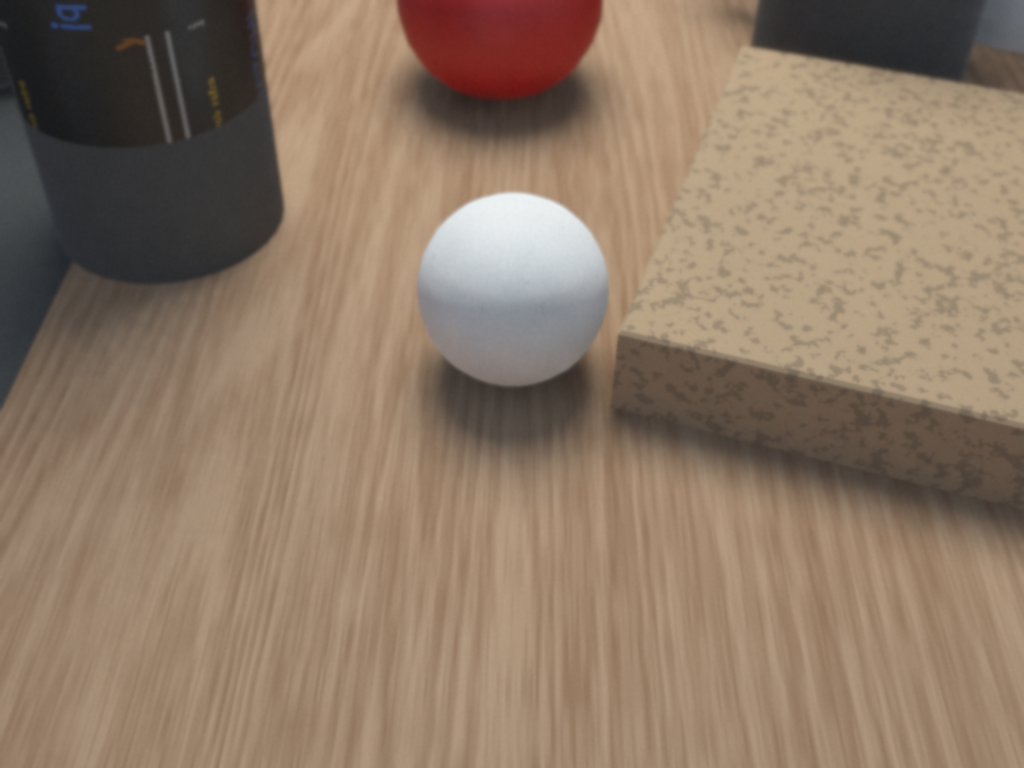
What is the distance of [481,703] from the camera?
21.1 cm

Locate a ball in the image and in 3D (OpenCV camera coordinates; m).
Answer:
(513, 289), at (0.000, -0.019, 0.242)

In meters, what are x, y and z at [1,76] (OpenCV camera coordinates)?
(-0.156, -0.094, 0.358)

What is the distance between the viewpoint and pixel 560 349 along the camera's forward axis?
0.820 feet

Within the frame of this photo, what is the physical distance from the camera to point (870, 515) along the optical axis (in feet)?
0.803

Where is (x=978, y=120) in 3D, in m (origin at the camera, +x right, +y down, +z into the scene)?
(0.125, -0.071, 0.315)

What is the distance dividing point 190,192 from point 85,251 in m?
0.035

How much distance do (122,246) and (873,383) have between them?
180 mm

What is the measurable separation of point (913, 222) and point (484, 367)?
0.365 feet

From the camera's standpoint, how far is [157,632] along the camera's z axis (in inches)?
8.71

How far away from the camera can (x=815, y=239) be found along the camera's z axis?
0.902 feet

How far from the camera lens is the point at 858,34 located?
1.136 ft

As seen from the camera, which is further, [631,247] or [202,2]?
[631,247]

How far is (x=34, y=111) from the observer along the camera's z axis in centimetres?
26.9

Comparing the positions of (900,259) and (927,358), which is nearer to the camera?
(927,358)

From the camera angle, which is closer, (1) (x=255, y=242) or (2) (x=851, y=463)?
(2) (x=851, y=463)

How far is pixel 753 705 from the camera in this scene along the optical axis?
21.2 centimetres

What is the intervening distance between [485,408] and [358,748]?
87 millimetres
